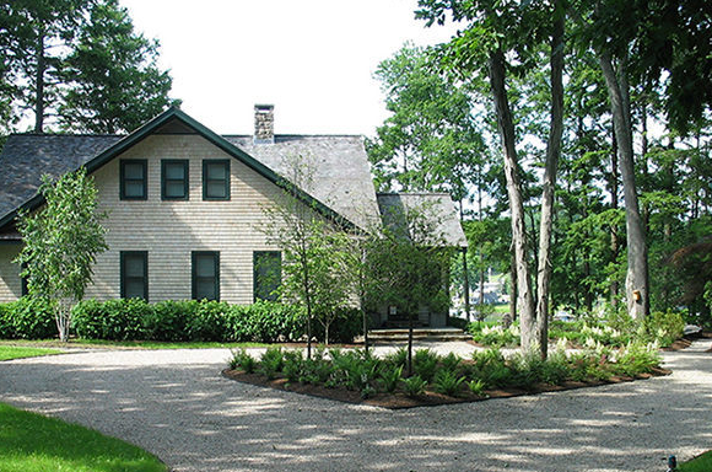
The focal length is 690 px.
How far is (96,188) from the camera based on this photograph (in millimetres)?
21276

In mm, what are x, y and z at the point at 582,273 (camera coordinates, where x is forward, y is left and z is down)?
(36662, -12163, 2011)

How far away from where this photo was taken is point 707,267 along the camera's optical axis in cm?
2354

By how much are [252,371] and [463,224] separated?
2478 centimetres

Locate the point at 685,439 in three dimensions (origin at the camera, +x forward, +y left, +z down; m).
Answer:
(7.94, -3.87, 2.38)

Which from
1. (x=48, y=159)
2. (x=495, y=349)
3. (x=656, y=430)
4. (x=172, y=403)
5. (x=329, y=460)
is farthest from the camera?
(x=48, y=159)

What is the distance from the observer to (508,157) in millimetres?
13872

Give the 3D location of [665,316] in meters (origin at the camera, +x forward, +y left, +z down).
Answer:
(20.65, -9.42, 2.44)

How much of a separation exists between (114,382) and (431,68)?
8821 millimetres

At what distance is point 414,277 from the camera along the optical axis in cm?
1192

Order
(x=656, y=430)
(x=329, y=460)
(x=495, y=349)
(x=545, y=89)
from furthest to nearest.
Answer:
(x=545, y=89), (x=495, y=349), (x=656, y=430), (x=329, y=460)

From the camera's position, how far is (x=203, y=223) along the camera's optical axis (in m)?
22.0

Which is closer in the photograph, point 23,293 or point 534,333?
point 534,333

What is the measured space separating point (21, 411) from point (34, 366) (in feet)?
17.6

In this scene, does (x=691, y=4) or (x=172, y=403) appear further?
(x=172, y=403)

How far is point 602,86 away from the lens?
93.8 feet

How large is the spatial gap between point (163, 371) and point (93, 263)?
9.25m

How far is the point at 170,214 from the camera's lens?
2195cm

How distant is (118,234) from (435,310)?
13.1 meters

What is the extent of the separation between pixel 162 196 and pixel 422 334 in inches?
369

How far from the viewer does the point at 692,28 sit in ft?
23.8

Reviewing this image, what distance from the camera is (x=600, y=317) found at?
22924mm

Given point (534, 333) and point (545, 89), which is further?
point (545, 89)
